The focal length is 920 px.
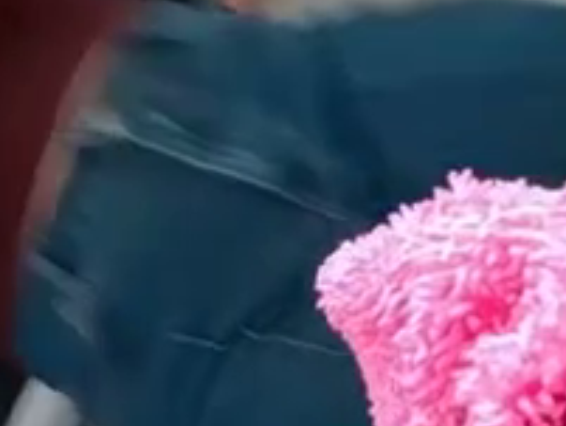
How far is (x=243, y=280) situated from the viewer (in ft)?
1.843

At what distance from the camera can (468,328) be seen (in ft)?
0.320

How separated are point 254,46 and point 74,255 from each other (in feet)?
0.578

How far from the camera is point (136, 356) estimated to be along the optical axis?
58.0cm

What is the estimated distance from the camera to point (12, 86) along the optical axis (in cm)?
61.3

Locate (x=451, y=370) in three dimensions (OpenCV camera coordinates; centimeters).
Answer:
(1.8, 1.7, 9.7)

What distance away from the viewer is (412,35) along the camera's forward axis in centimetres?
60.5

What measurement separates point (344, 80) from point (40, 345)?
0.257m

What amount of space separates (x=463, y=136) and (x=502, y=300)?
46.9 centimetres

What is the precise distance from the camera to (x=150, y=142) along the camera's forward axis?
22.67 inches

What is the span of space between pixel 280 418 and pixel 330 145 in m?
0.172

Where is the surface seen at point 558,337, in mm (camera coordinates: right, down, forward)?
(25, 11, 81)

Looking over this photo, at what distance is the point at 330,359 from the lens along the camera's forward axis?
0.530 meters

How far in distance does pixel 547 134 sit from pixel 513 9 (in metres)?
0.102

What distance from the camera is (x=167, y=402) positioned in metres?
0.579

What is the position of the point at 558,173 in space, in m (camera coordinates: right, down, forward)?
(0.159, -0.024, 0.513)

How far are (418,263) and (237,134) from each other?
18.80 inches

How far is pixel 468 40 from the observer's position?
1.880ft
